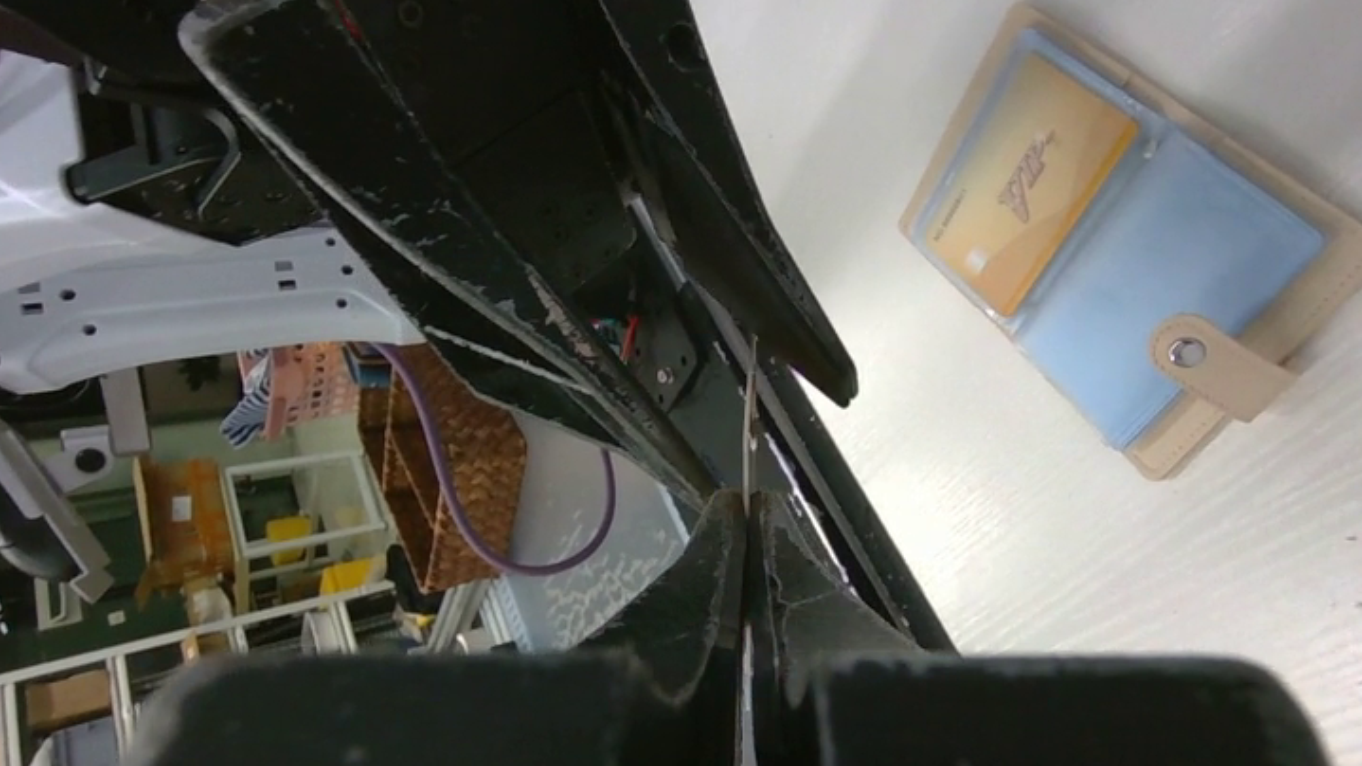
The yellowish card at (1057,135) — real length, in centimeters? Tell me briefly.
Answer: close to 8.3 cm
